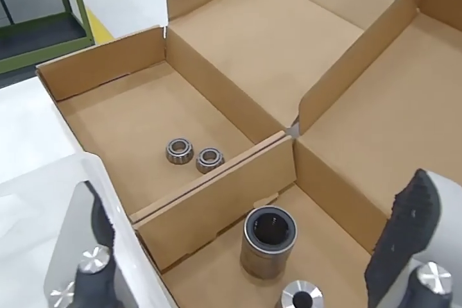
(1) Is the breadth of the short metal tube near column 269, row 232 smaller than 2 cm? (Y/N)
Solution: N
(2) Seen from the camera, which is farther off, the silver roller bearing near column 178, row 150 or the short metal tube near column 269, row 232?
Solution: The silver roller bearing
